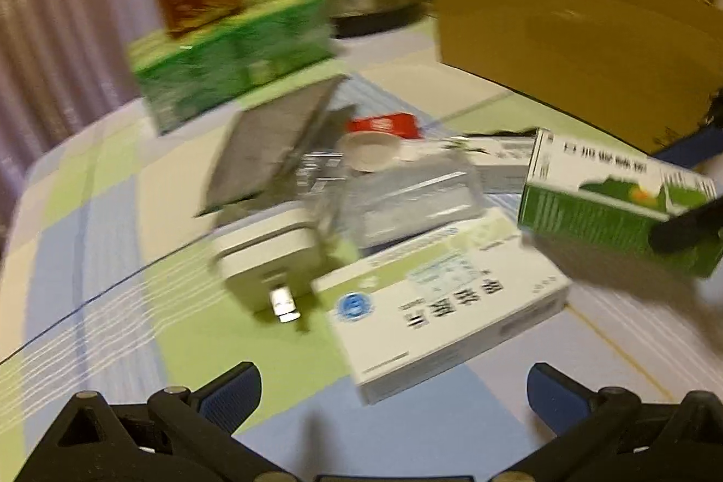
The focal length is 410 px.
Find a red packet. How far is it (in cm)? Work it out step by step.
Position in the image: (383, 125)
Edges: (346, 125), (419, 125)
Size in the image = 419 - 346 = 73 px
Real size: about 6.3 cm
Depth = focal length * real size / size in the image = 410 * 6.3 / 73 = 35.4 cm
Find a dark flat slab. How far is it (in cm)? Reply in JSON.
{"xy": [272, 154], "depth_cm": 26.8}
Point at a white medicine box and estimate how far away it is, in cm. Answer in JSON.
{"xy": [441, 296], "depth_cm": 20.7}
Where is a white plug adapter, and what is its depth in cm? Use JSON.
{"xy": [266, 263], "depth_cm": 19.4}
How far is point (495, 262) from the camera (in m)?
0.219
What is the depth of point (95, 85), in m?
0.907
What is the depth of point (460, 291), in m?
0.207
